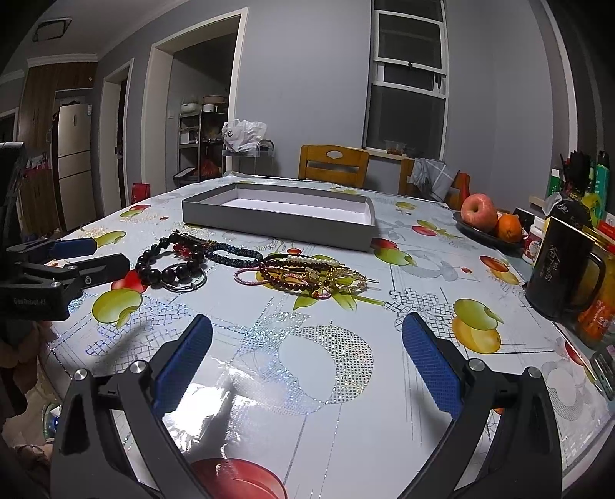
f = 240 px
1. Camera-to-spot at [387, 265] range (m)?
0.275
2. the spot at [182, 124] or the spot at [382, 439] nearer to camera
spot at [382, 439]
3. What's the camera's distance to the spot at [179, 117] (m)?
2.111
